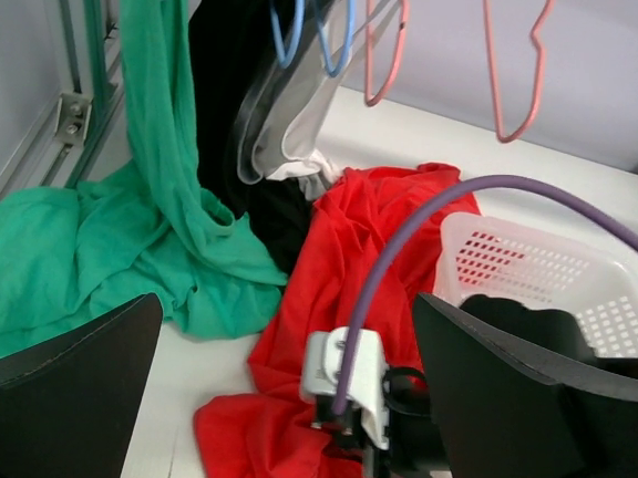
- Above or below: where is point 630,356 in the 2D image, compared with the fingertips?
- Point 630,356 appears below the fingertips in the 2D image.
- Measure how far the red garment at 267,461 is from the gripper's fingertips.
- Estimated at 10.5 inches.
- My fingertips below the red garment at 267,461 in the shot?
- No.
